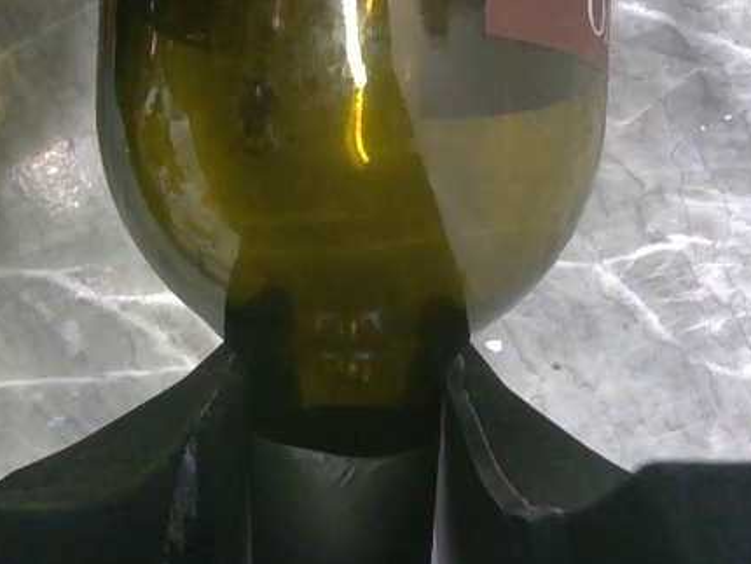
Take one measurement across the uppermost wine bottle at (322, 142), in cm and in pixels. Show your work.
Physical size: about 6.9 cm
Endpoints: (103, 142), (599, 142)
Size in the image = 599 - 103 = 496 px
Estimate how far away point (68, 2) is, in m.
0.200
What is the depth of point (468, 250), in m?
0.100
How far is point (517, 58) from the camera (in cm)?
9.3
